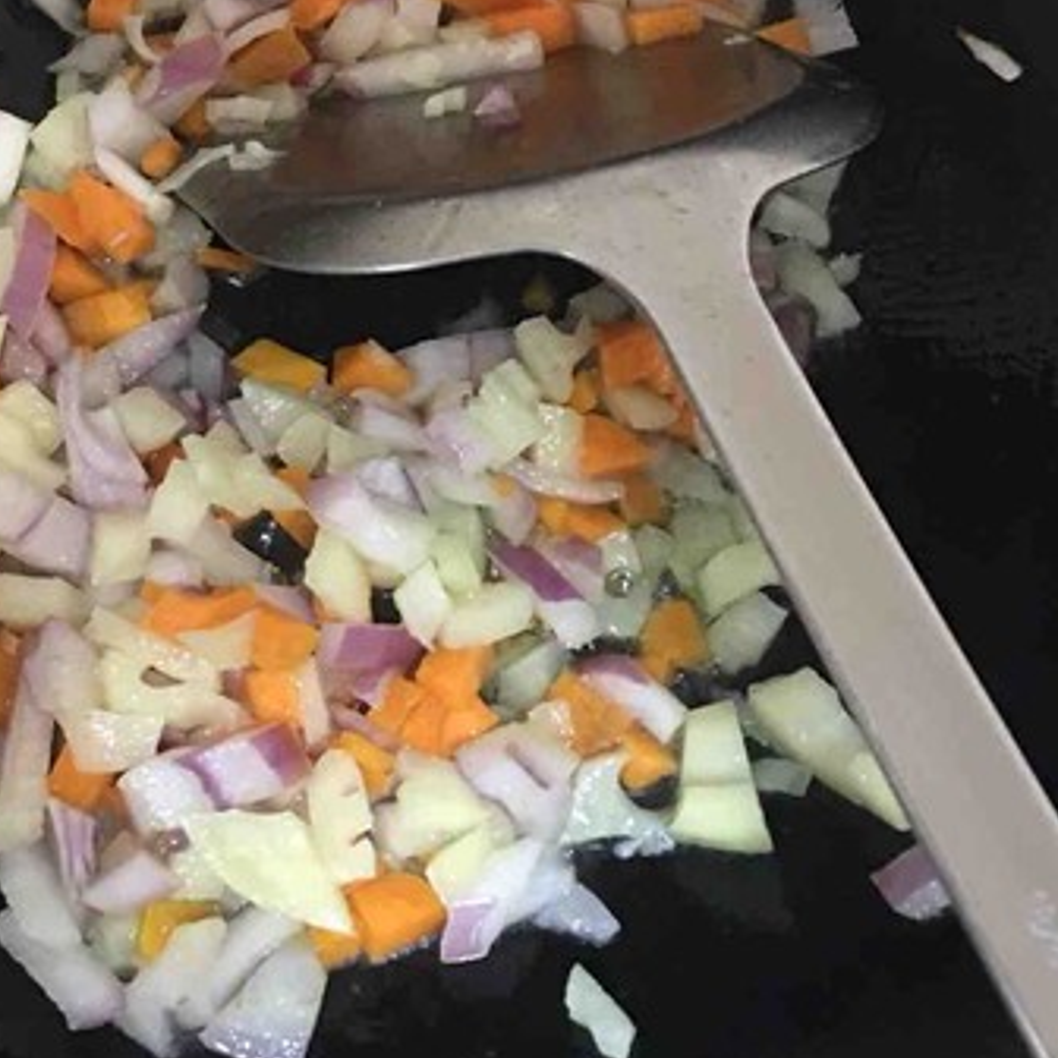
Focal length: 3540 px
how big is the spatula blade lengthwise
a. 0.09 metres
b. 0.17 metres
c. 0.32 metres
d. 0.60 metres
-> a. 0.09 metres
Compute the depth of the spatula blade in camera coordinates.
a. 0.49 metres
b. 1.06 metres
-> a. 0.49 metres
